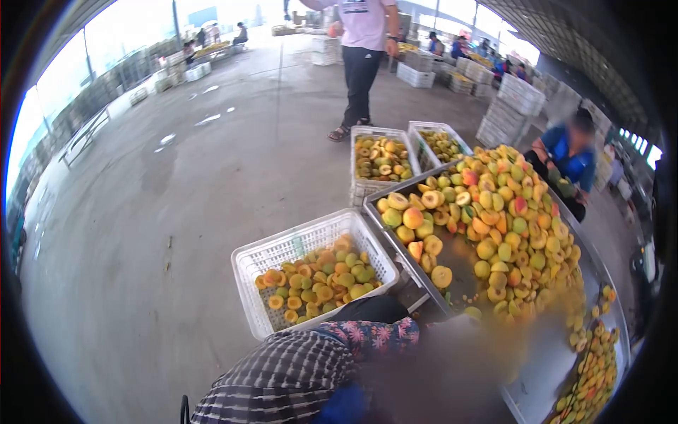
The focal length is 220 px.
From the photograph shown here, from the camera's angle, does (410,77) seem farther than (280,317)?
Yes

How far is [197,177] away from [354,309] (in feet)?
4.605

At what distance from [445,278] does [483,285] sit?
0.183 meters

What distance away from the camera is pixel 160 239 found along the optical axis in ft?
3.253

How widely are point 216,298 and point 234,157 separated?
105.3cm

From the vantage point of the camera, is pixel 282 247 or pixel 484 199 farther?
pixel 282 247

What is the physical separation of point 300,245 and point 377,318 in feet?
1.582

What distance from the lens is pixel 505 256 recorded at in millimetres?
512

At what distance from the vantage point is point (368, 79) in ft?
4.369

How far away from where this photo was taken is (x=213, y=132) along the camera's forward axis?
182.5 cm

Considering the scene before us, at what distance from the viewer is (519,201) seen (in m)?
0.574

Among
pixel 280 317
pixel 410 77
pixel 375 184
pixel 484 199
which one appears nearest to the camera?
pixel 484 199

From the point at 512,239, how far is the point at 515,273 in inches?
4.53

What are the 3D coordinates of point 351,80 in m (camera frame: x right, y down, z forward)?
(0.095, -0.892, 1.324)

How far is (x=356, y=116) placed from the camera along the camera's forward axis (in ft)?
5.329

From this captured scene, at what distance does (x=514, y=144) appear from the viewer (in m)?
1.778

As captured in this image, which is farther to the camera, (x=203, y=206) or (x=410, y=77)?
(x=410, y=77)

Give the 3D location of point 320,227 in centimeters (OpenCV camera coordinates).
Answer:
(-7.0, 7.5, 87.2)

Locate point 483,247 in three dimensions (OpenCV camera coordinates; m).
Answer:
(0.475, 0.128, 0.588)

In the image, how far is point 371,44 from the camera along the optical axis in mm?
1134

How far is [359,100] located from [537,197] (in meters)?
1.335

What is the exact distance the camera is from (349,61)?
4.150 ft

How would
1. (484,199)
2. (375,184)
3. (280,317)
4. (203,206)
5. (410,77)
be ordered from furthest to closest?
(410,77), (203,206), (375,184), (280,317), (484,199)
